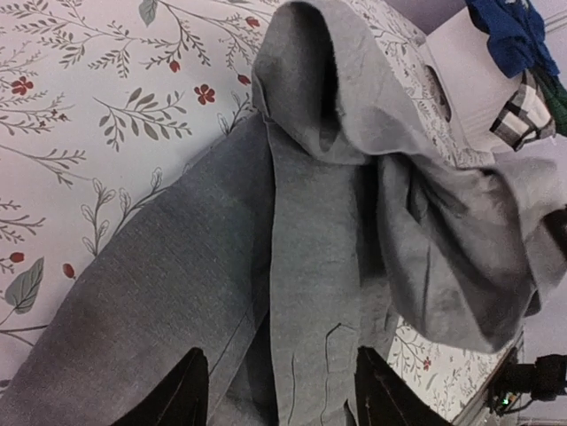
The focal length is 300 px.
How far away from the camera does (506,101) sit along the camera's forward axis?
33.8cm

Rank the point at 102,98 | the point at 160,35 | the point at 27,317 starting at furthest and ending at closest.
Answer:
the point at 160,35
the point at 102,98
the point at 27,317

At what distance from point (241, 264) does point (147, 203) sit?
0.066 metres

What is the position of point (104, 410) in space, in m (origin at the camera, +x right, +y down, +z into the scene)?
(-0.096, 0.109, 0.119)

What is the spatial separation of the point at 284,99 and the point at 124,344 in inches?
6.37

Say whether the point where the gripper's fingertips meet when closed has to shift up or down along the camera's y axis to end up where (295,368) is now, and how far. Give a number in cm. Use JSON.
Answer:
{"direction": "down", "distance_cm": 4.1}

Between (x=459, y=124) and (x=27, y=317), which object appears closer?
(x=27, y=317)

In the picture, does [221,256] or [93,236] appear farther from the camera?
[221,256]

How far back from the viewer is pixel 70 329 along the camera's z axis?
120mm

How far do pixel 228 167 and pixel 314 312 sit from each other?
10.3 centimetres

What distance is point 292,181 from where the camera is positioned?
18.5 centimetres

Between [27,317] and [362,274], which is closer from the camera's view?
[27,317]

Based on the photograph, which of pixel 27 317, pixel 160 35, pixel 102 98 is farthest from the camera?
pixel 160 35

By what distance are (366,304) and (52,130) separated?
0.249m

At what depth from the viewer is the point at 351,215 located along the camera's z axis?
0.695 feet

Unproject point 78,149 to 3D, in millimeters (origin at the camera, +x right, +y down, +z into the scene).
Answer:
(-116, -34, 145)

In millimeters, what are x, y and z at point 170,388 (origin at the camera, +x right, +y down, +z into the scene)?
(-29, 47, 66)

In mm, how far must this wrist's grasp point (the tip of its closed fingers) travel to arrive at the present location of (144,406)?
49

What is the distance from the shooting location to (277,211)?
172 millimetres

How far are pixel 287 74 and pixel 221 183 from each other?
0.246 ft

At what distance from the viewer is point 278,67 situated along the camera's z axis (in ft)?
0.499

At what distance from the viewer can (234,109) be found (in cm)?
21.2

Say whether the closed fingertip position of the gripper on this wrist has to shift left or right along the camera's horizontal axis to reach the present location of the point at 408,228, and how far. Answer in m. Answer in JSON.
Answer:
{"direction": "right", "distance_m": 0.084}

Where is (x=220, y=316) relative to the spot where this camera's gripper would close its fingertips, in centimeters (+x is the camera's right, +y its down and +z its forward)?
(-3.6, 1.0, 7.2)

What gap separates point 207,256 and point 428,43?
1.764 ft

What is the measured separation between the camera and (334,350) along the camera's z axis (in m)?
0.185

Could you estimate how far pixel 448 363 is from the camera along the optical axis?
31.3cm
